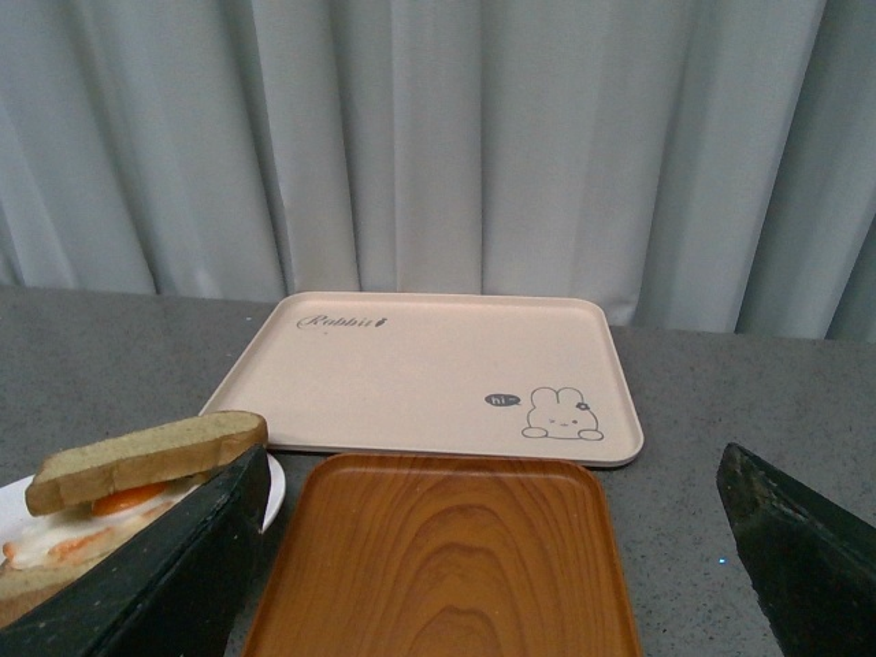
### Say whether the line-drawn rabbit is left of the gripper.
no

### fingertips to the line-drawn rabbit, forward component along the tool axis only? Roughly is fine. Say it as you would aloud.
twelve inches

